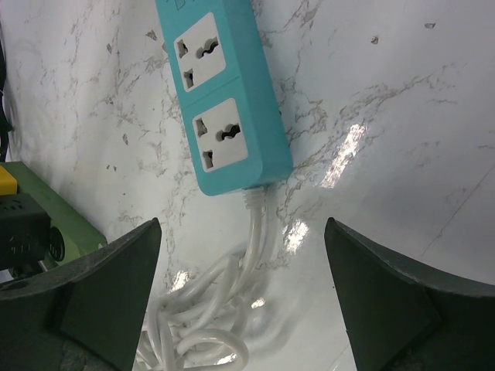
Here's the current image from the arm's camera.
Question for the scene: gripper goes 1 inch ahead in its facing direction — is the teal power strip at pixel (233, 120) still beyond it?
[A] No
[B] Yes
[B]
